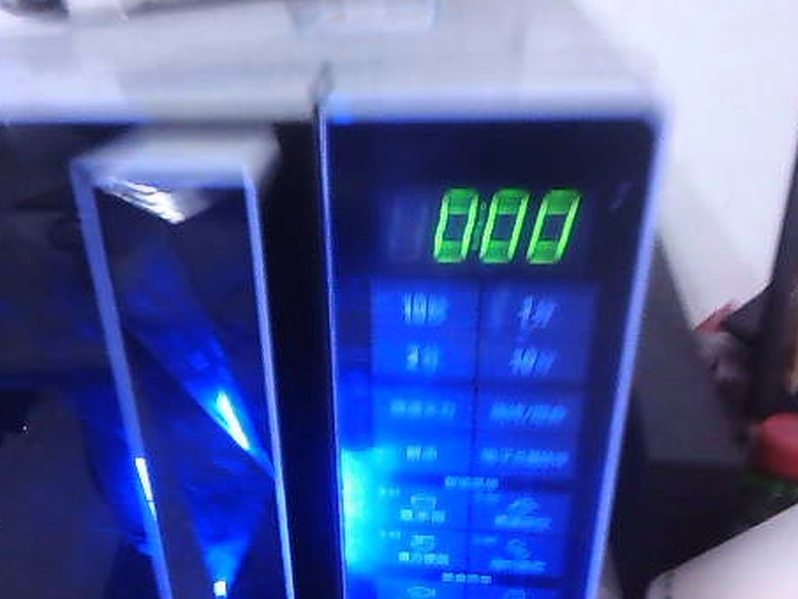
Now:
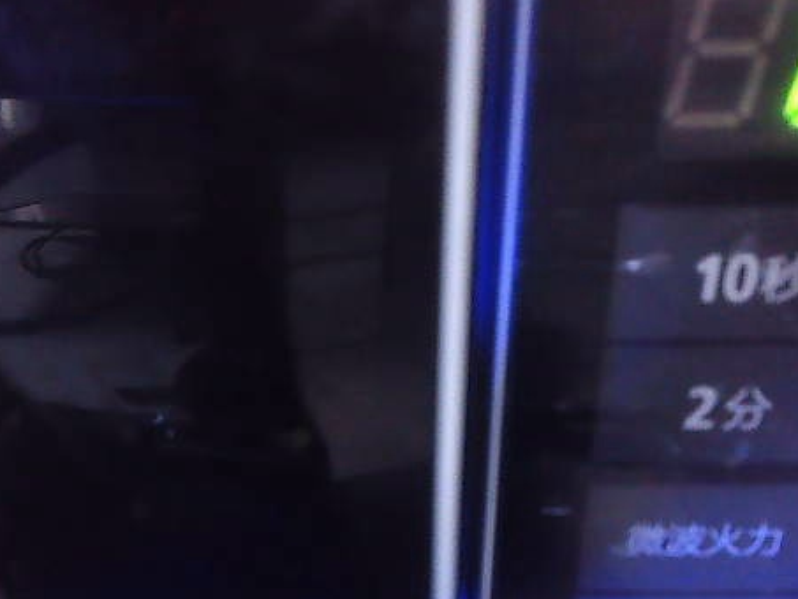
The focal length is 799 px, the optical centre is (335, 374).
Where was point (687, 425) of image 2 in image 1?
[408, 360]
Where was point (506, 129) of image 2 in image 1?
[325, 253]
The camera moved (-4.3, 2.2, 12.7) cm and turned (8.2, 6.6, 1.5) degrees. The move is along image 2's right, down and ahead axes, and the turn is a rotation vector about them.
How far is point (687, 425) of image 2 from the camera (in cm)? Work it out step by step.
Match in image 1: (408, 360)
Lens distortion: small
With the camera's turn undone = (408, 360) rotated by (-8.2, -6.6, -1.5) degrees = (317, 474)
Shift in x = 317 - 687 = -370 px
Pixels from centre = 317 - 335 = -18 px
Depth = (focal length × move right - pixels from centre × move ahead) / shift = (799 × (-4.3) - (-18) × 12.7) / (-370) = (-3435.7 - (-228.6)) / (-370) = -3207.1 / (-370) = 8.7 cm
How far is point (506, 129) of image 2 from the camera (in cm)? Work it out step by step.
Match in image 1: (325, 253)
Lens distortion: small
With the camera's turn undone = (325, 253) rotated by (-8.2, -6.6, -1.5) degrees = (231, 369)
Shift in x = 231 - 506 = -275 px
Pixels from centre = 231 - 335 = -104 px
Depth = (focal length × move right - pixels from centre × move ahead) / shift = (799 × (-4.3) - (-104) × 12.7) / (-275) = (-3435.7 - (-1320.8)) / (-275) = -2114.9 / (-275) = 7.7 cm
